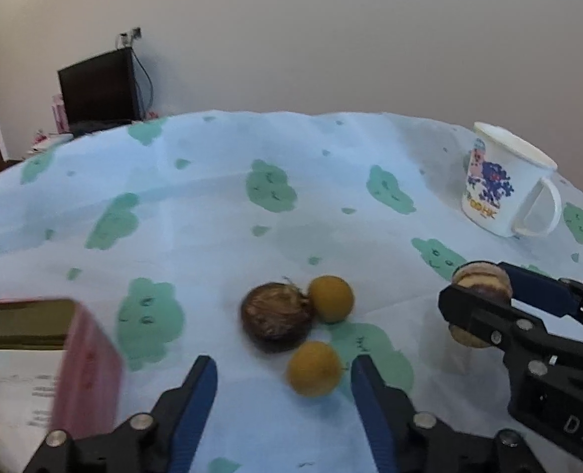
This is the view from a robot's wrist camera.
Prompt: Identify whichever of the point at (375, 125) and the point at (363, 336) lies farther from the camera.
Response: point at (375, 125)

Prompt: Which is nearer to us in this shot, the point at (275, 142) or the point at (499, 423)?
Response: point at (499, 423)

Prompt: the point at (360, 173) vs the point at (262, 408), which is further away
Response: point at (360, 173)

Prompt: Tell me the distance from the camera to the point at (428, 206). Give it in centimeters. Just the number.
Response: 29.1

Prompt: What's the distance between the point at (262, 408) and the point at (499, 423)? Give it in centimeters. Just the number.
Response: 13.1

